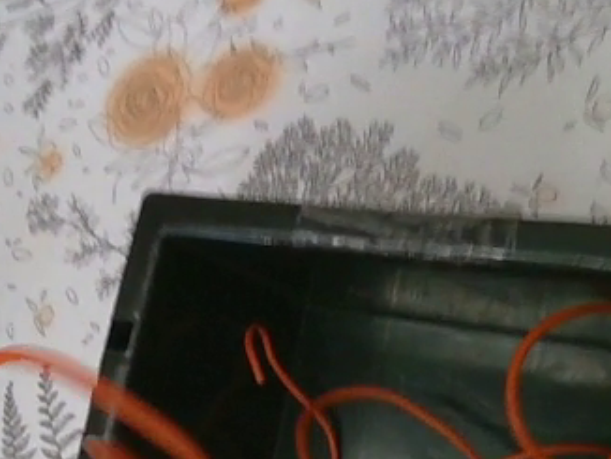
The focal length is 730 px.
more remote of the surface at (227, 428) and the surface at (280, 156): the surface at (280, 156)
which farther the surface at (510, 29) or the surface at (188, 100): the surface at (188, 100)
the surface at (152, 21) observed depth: 30 cm
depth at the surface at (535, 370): 20 cm
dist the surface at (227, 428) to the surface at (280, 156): 10 cm
